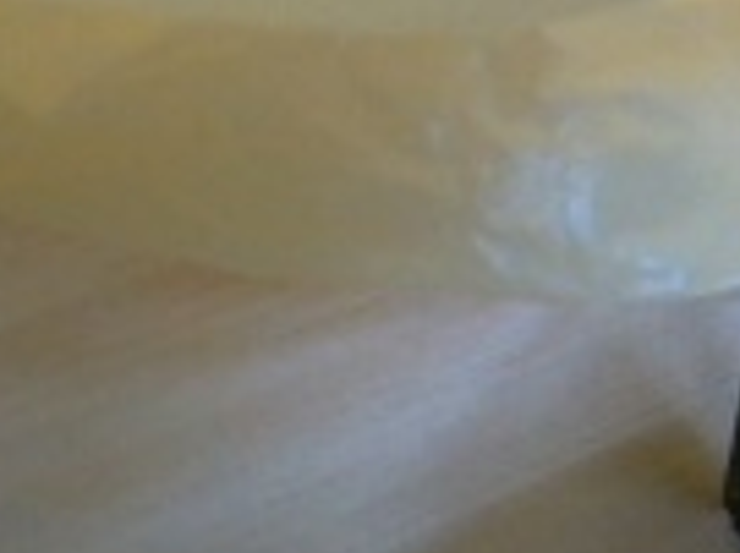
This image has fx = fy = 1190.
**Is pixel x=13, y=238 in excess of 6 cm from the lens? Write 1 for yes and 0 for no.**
1

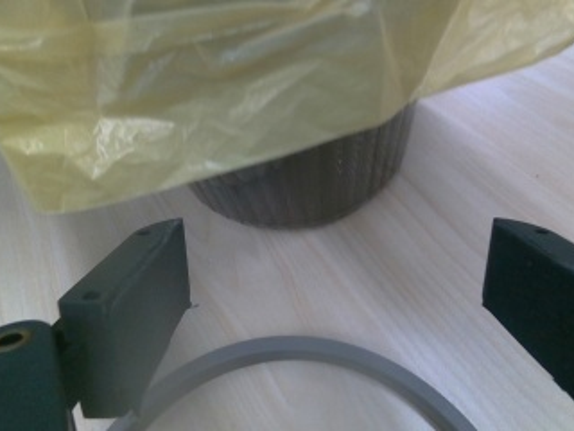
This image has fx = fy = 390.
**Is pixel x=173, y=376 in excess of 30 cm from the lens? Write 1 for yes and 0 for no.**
0

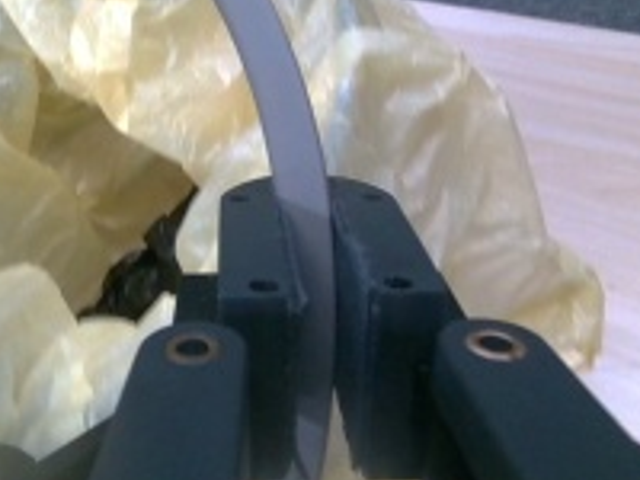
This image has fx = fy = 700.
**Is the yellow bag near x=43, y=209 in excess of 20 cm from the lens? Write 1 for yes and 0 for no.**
1

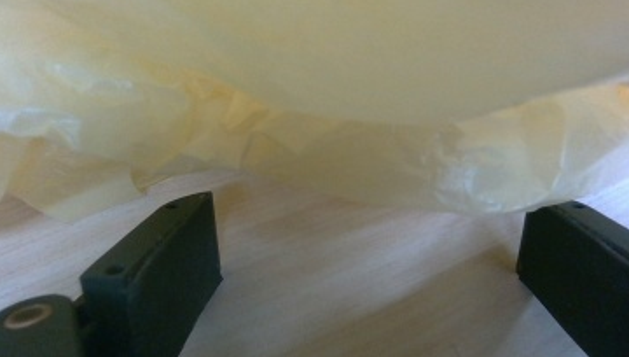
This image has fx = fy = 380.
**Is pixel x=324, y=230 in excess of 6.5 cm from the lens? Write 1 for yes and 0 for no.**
1

